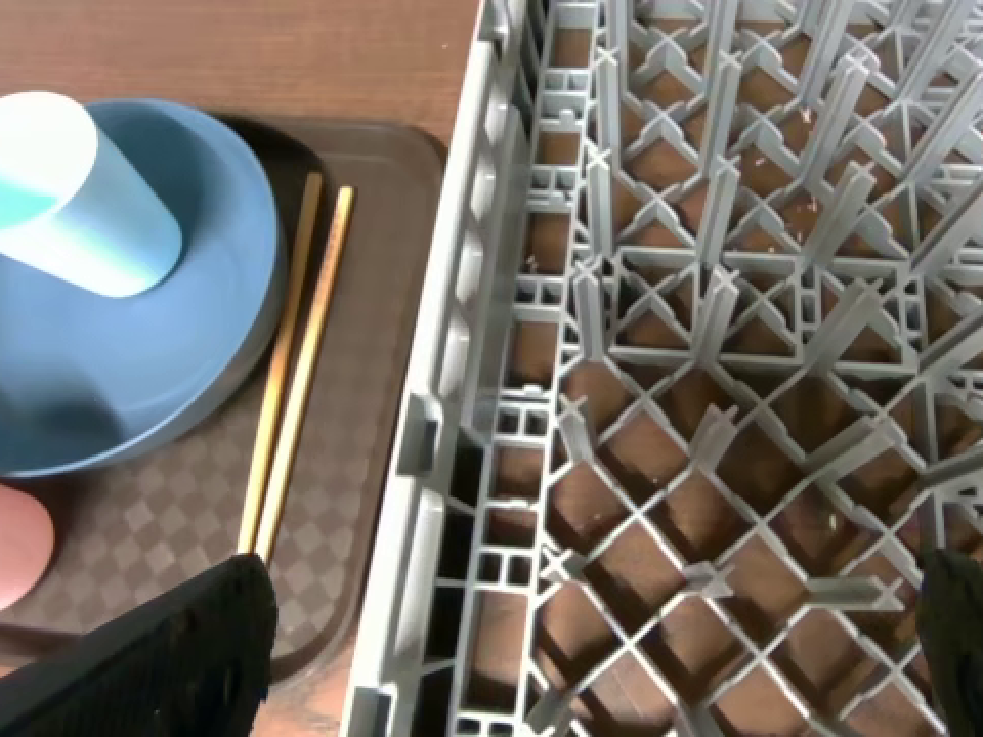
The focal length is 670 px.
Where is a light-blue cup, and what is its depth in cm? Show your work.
Location: (117, 244)
Endpoints: (28, 265), (91, 118)
Size in the image = √((91 - 28)² + (265 - 118)²) = 160 px
True size ≈ 7.2 cm
Distance = focal length × true size / size in the image = 670 × 7.2 / 160 = 30.1 cm
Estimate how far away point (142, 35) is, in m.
0.429
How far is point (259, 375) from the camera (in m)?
0.344
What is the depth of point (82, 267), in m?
0.315
